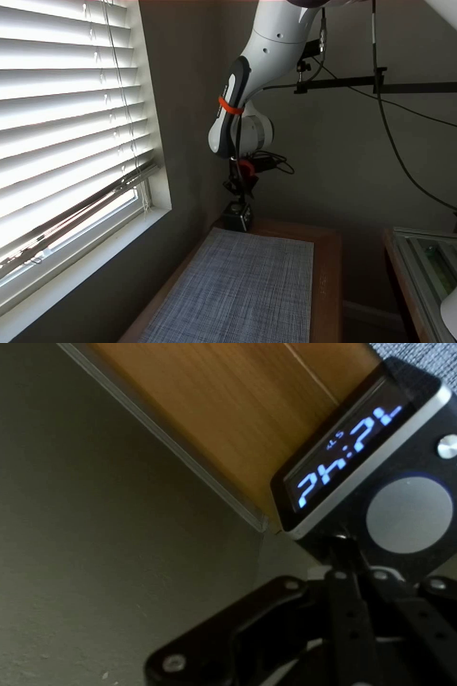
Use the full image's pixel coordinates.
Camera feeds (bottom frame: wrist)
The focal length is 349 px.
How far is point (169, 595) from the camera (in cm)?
47.8
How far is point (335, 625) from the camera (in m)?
0.093
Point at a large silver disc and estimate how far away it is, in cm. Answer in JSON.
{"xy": [410, 514], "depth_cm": 16.2}
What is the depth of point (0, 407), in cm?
44.1
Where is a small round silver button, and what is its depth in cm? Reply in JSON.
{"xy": [450, 446], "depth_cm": 15.0}
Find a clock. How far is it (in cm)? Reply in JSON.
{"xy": [407, 461], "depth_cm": 15.5}
